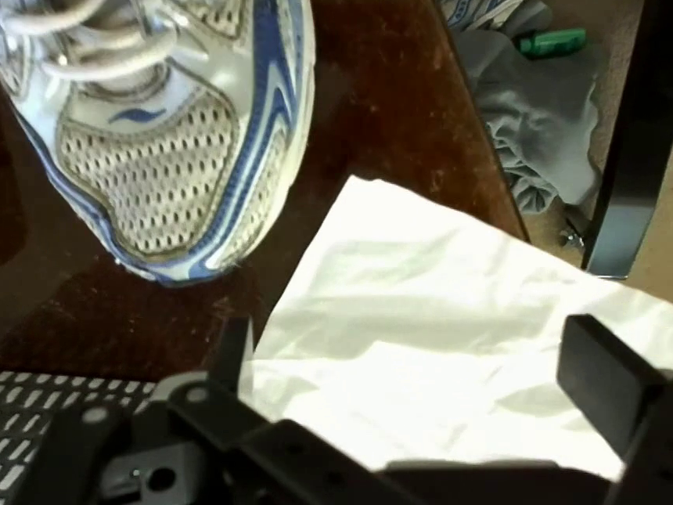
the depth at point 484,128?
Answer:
approximately 9.0 inches
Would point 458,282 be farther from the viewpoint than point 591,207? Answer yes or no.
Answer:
no
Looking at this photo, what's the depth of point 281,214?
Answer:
approximately 9.5 inches
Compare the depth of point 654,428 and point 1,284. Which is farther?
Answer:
point 1,284
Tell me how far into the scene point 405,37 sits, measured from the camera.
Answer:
approximately 8.6 inches
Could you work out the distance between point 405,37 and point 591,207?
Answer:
approximately 33.5 inches
